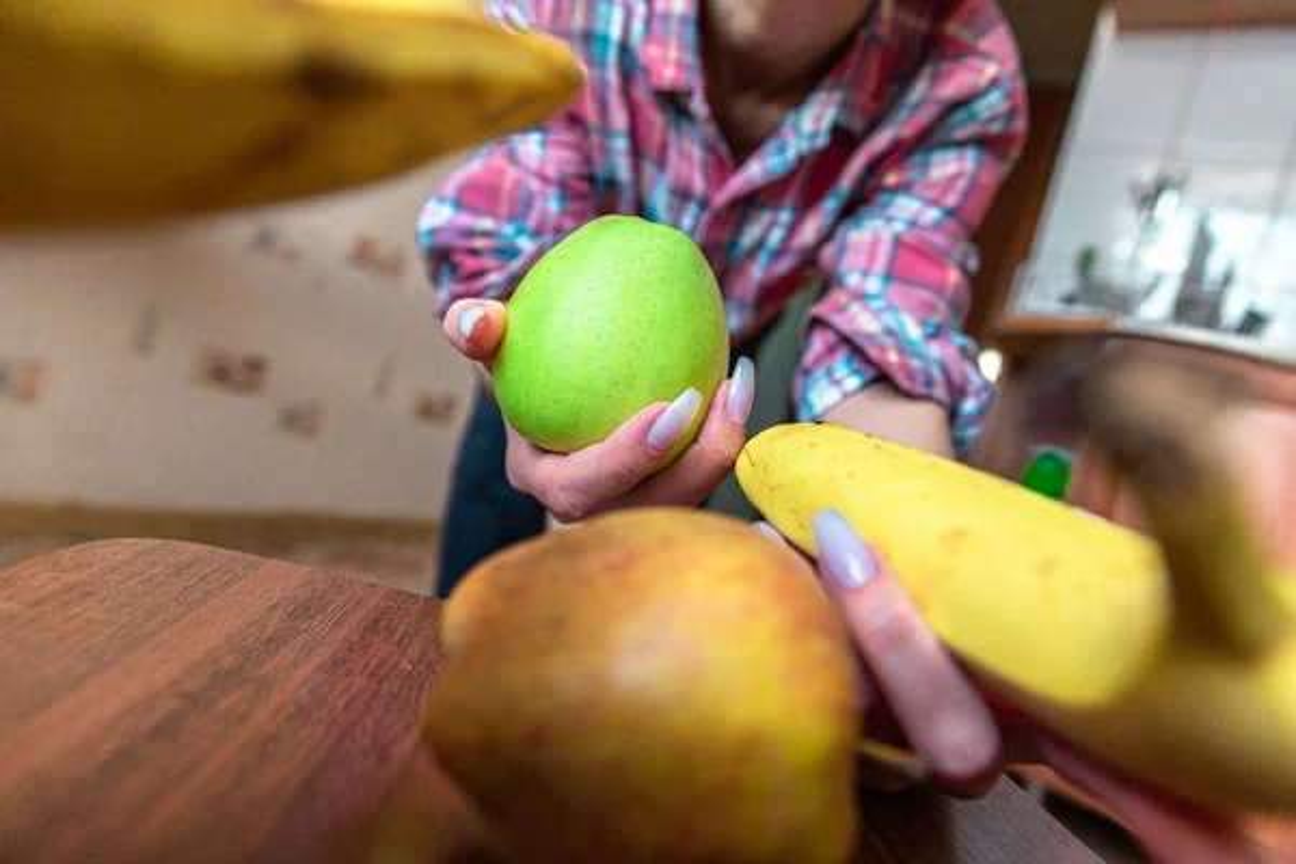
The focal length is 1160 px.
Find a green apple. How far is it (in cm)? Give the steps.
Position in the image: (610, 333)
Opposite edges: (508, 422), (700, 253)
Size in the image = sqrt((700 - 508)**2 + (422 - 253)**2) = 256 px
True size ~ 7.5 cm
Distance = focal length * true size / size in the image = 1160 * 7.5 / 256 = 34.0 cm
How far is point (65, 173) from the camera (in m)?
0.16
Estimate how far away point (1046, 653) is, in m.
0.20
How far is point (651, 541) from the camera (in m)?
0.21
